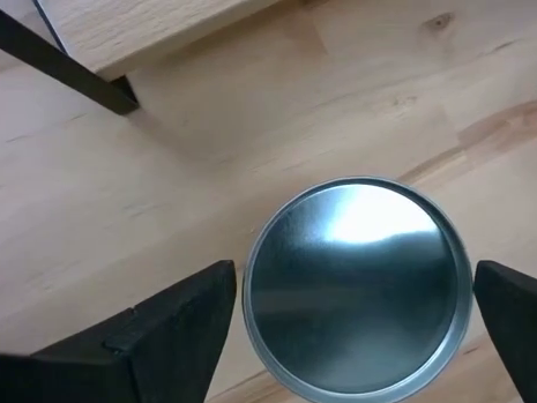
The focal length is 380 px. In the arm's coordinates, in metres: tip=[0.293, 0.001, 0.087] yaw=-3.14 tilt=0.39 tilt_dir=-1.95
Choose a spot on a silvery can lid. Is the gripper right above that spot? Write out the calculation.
Silvery can lid: pixel (355, 290)
Spot straight below the gripper: (357, 276)
Error right in the picture ≈ 0.000 m
Error up in the picture ≈ -0.004 m
Picture right, in the arm's axes = (cos(yaw), sin(yaw)) = (cos(-3.14), sin(-3.14)) = (-1.000, -0.002)
Picture up, in the arm's axes = (-sin(yaw), cos(yaw)) = (0.002, -1.000)
Move = error right × picture right + error up × picture up = 0.000 × (-1.000, -0.002) + (-0.004) × (0.002, -1.000) = (0.000, 0.004) m
New position = tip + move = (0.293, 0.001) + (0.000, 0.004) = (0.293, 0.005) m
Distance to move = √(0.000² + 0.004²) = 0.004 m
Lined up (within 0.02 m)? 0.004 < 0.02, so yes
